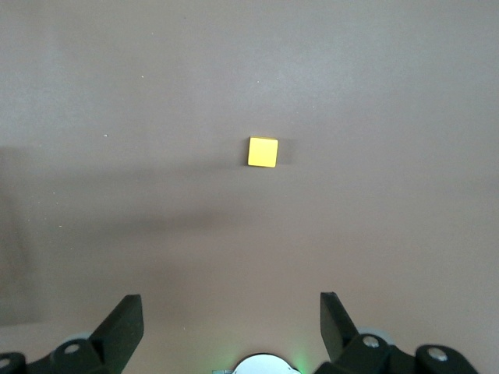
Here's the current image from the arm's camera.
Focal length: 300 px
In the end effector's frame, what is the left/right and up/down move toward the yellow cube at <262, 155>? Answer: 3.4 cm to the right, 7.4 cm up
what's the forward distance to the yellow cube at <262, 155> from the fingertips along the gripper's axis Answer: 38.9 cm
